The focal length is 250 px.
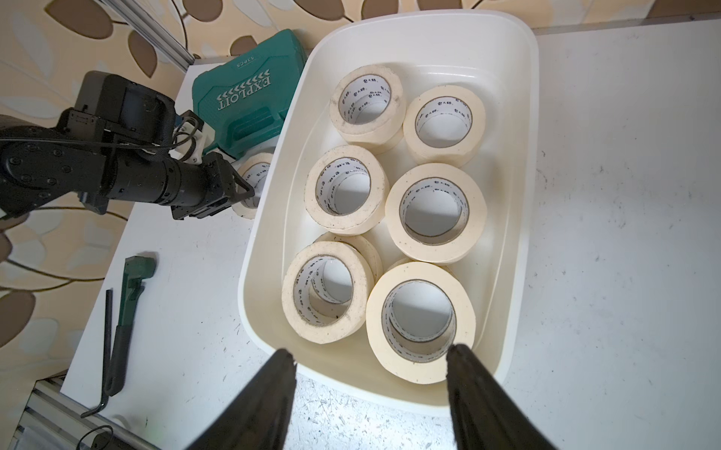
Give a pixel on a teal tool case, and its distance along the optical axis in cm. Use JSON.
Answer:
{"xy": [250, 101], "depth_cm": 46.7}

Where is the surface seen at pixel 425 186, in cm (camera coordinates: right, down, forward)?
(8.2, -4.3, 33.2)

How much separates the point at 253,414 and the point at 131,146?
32.2cm

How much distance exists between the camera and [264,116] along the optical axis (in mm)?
468

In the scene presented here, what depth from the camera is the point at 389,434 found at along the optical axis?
319mm

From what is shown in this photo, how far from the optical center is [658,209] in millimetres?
304

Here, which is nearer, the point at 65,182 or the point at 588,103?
the point at 65,182

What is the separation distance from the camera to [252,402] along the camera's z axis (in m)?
0.068

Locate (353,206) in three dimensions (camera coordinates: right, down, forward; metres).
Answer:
(-0.016, -0.023, 0.415)

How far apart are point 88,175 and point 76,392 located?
0.479m

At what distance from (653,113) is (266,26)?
661 mm

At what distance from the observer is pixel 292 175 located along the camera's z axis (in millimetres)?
407

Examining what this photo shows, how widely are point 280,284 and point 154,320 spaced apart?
10.83 inches

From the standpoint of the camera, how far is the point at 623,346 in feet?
0.922

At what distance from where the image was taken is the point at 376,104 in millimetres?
424

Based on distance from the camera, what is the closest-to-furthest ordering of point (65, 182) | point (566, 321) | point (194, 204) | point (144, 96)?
point (65, 182), point (144, 96), point (566, 321), point (194, 204)

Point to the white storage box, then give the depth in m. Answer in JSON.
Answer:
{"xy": [527, 116], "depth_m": 0.293}

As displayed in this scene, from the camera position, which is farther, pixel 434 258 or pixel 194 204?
pixel 194 204

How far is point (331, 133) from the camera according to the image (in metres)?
0.441
